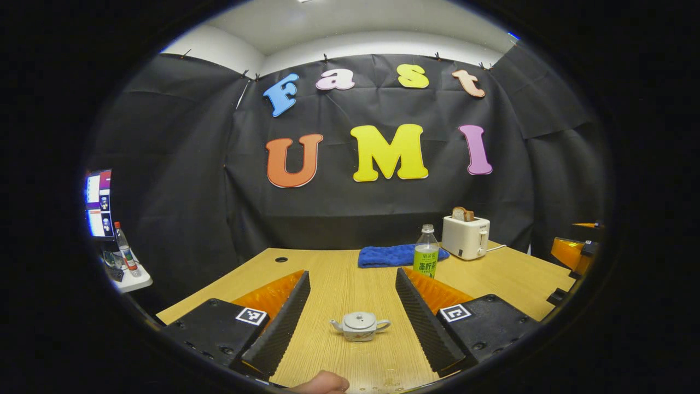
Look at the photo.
deeper of the spot at <227, 112> and the spot at <378, 304>: the spot at <227, 112>
estimated depth of the spot at <342, 99>: 0.751 meters
direct distance the spot at <378, 304>–the spot at <293, 103>: 1.057 meters
z offset the spot at <337, 291> from the spot at <423, 235>: 0.059 meters
d(the spot at <423, 235>, the spot at <255, 126>): 0.972 meters
the spot at <293, 103> distance from lens: 0.788 meters
